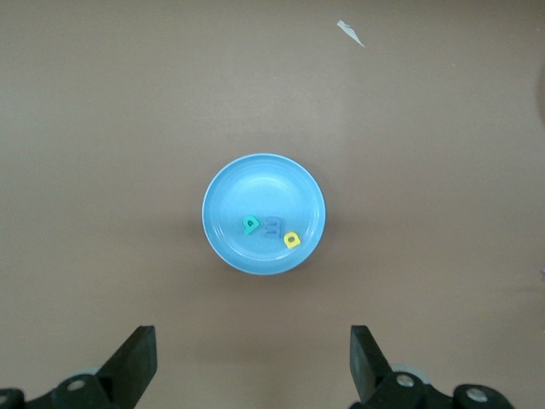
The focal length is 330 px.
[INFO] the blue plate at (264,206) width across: 197 mm
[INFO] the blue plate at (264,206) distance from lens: 546 mm
